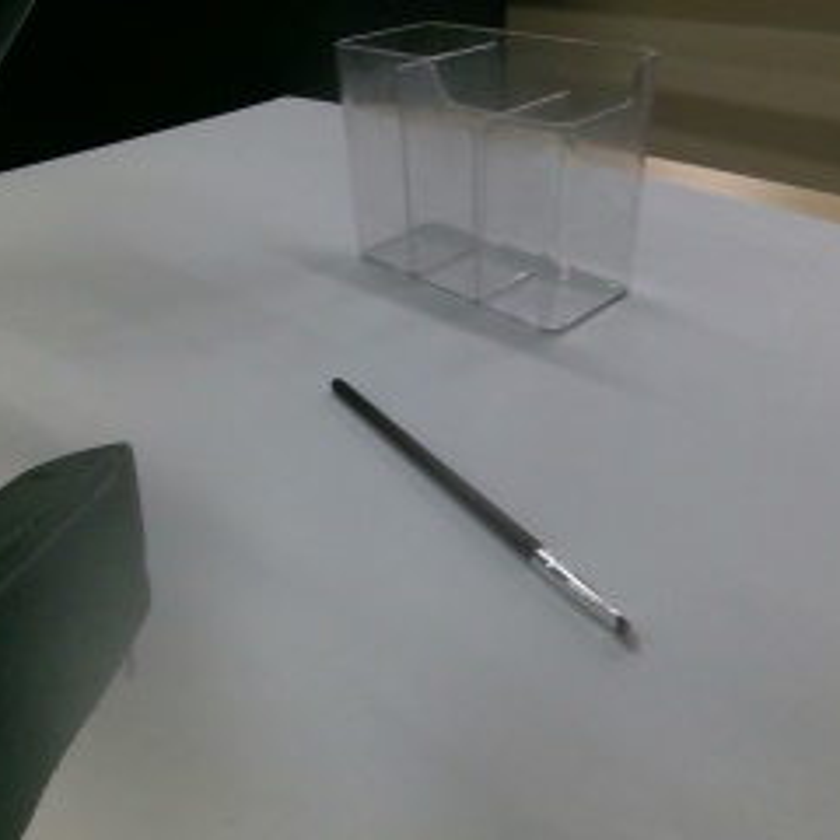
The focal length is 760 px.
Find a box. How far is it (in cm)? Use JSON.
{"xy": [530, 127], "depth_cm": 27.0}
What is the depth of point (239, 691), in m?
0.183
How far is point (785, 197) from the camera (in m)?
0.487
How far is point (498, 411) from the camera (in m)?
0.272
